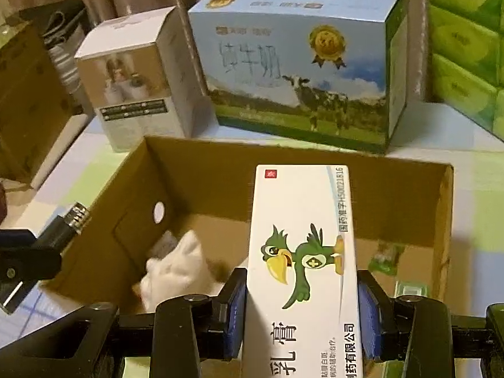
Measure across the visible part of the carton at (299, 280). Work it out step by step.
Real size ~ 3.4 cm
Opposite edges: (246, 280), (356, 282)
Apparent size = sqrt((356 - 246)**2 + (282 - 280)**2) = 110 px
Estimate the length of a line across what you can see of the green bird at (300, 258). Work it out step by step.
Real size ~ 2.6 cm
Opposite edges: (270, 271), (342, 242)
Apparent size = sqrt((342 - 270)**2 + (271 - 242)**2) = 78 px
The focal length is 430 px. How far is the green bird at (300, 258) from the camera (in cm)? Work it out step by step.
Distance from the camera = focal length * real size / apparent size = 430 * 2.6 / 78 = 14.3 cm
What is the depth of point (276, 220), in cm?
14.6
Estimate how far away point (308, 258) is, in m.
0.136
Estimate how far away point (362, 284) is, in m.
0.126
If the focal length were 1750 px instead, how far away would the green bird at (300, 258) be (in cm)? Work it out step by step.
Distance from the camera = focal length * real size / apparent size = 1750 * 2.6 / 78 = 58.3 cm
